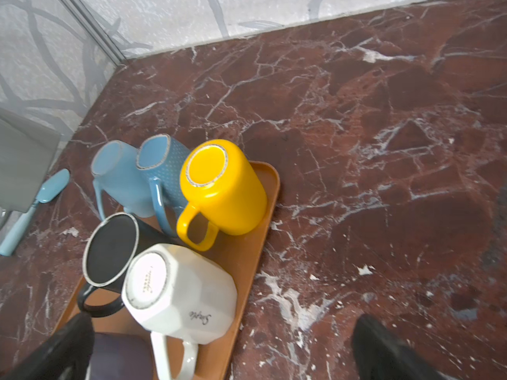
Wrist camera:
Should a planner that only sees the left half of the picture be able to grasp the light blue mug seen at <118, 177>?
yes

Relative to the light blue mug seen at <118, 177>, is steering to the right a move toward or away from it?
away from

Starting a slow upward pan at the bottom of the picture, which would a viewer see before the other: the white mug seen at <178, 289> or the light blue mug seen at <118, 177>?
the white mug

